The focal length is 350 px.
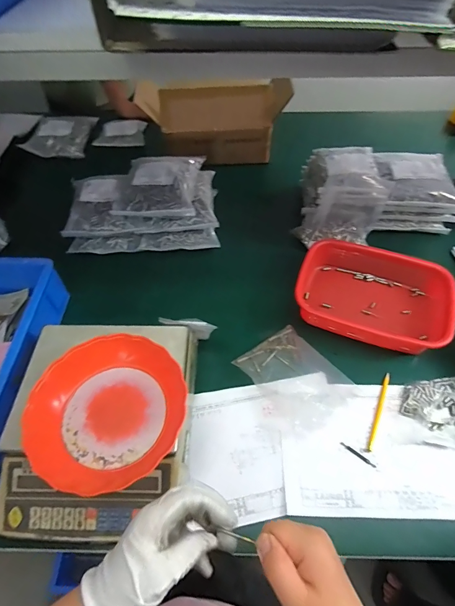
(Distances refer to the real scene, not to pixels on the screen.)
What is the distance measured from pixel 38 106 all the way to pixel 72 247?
807 mm

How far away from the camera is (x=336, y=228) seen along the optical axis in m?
0.821

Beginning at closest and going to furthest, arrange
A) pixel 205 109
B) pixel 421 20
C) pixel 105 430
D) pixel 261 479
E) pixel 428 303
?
pixel 421 20 < pixel 105 430 < pixel 261 479 < pixel 428 303 < pixel 205 109

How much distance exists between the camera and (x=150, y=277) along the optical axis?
0.844m

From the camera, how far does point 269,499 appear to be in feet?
1.750

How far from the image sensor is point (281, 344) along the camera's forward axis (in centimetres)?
67.6

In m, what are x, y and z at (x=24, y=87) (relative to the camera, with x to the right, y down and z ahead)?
(-0.671, -0.712, 1.157)

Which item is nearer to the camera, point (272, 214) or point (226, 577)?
point (226, 577)

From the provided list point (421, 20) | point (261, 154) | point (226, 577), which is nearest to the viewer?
point (421, 20)

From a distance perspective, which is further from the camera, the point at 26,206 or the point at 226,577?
the point at 26,206

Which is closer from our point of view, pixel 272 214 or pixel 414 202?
pixel 414 202

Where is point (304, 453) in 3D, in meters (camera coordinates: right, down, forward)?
(0.125, 0.247, 0.572)

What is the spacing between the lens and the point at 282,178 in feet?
3.360

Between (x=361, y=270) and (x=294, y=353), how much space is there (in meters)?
0.259

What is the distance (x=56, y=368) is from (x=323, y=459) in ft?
1.430

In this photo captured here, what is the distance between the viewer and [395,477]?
1.795 feet

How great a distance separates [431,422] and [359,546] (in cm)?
22.3

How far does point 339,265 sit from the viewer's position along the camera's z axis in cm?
77.8

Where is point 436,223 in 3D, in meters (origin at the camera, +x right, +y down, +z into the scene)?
(0.484, -0.185, 0.811)

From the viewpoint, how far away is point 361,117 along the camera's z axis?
43.80 inches

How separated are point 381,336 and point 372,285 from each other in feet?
0.444

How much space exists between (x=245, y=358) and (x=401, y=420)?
28.5 cm

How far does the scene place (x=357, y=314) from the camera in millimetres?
707
